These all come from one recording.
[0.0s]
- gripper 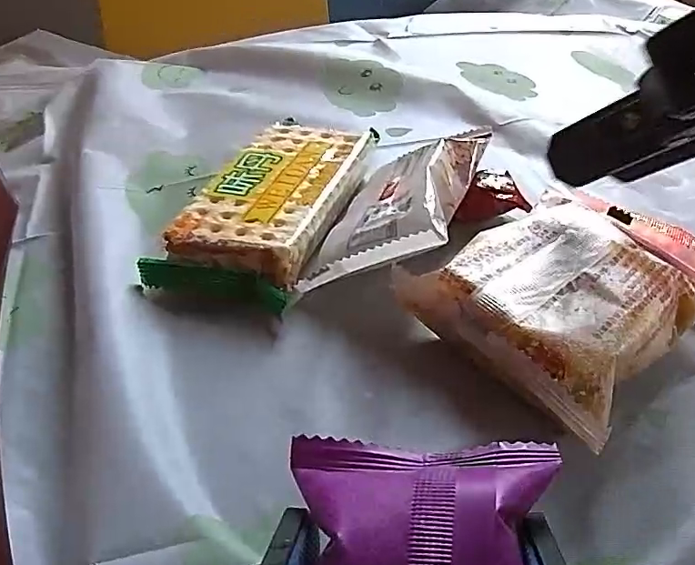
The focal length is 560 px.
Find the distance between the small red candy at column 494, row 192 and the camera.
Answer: About 199 millimeters
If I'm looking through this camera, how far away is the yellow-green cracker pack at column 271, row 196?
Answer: About 194 millimeters
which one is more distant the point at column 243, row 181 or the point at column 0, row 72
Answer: The point at column 0, row 72
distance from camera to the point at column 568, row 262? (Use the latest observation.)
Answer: About 151 millimeters
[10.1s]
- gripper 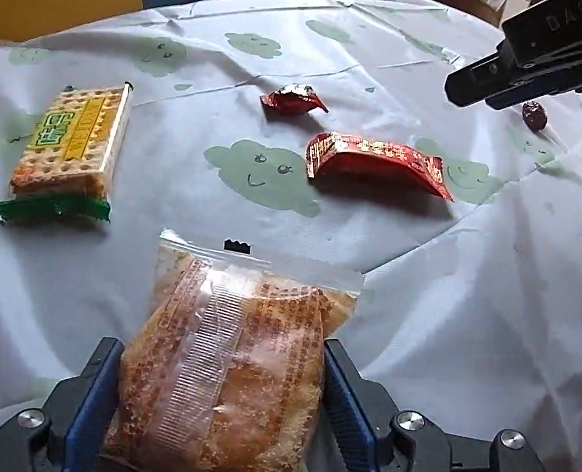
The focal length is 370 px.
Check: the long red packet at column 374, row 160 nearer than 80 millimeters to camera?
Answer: No
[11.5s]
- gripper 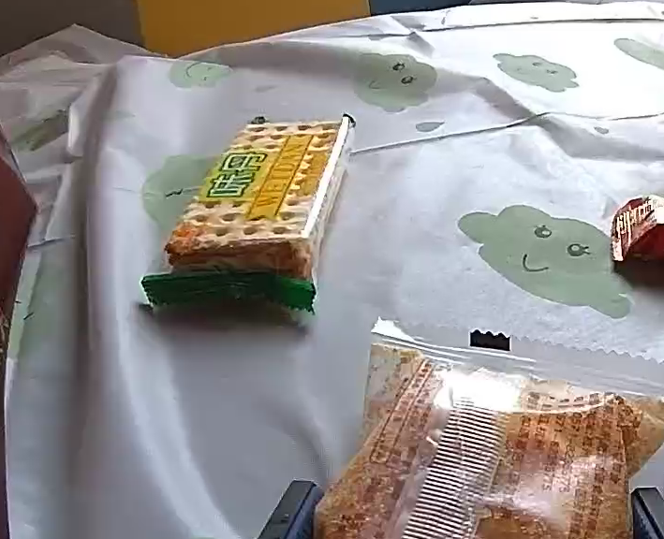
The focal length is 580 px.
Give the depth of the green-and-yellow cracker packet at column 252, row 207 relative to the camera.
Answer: About 188 millimeters
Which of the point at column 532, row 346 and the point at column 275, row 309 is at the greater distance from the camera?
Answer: The point at column 275, row 309
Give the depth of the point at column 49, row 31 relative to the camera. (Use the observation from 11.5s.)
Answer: About 817 millimeters
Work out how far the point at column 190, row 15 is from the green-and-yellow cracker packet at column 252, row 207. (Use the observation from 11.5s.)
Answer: About 799 millimeters
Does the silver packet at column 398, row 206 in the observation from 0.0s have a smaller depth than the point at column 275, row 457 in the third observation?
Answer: No
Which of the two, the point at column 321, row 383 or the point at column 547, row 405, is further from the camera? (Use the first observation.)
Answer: The point at column 321, row 383
